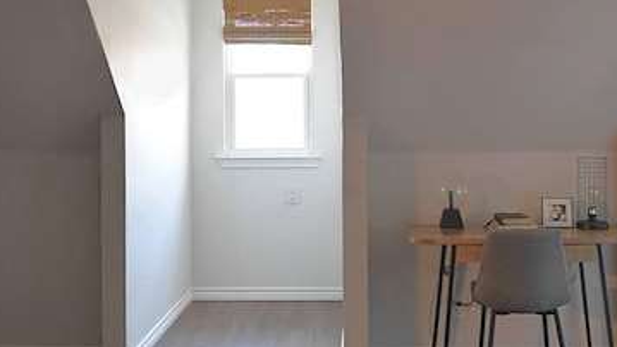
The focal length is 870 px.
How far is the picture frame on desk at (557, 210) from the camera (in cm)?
471.9
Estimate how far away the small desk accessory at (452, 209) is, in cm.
464.5
